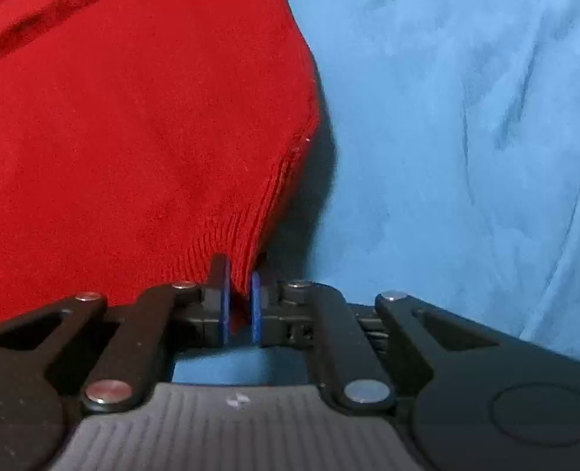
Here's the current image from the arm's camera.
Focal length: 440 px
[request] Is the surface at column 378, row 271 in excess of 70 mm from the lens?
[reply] Yes.
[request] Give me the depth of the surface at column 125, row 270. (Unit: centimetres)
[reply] 17.5 cm.
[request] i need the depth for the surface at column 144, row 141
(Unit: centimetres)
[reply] 20.8 cm.
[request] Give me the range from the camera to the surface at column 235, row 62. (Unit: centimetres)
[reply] 22.6 cm.
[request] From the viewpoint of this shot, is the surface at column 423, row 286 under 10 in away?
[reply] Yes.
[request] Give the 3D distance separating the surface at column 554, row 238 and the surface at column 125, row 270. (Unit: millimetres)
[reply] 178 mm.
